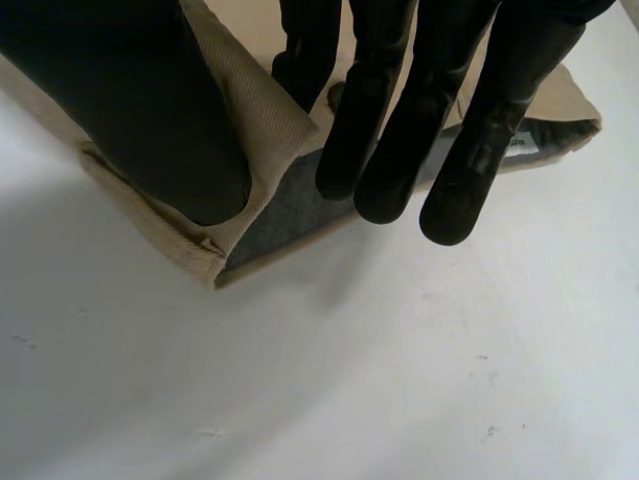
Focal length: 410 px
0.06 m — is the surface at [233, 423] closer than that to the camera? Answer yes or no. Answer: no
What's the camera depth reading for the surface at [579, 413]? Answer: 0.232 m
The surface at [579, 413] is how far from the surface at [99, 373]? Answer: 0.246 m
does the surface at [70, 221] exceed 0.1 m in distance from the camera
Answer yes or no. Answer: yes
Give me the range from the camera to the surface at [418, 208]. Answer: 0.219 m
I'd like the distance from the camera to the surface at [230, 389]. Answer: 0.144 m
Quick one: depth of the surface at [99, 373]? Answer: 0.127 m
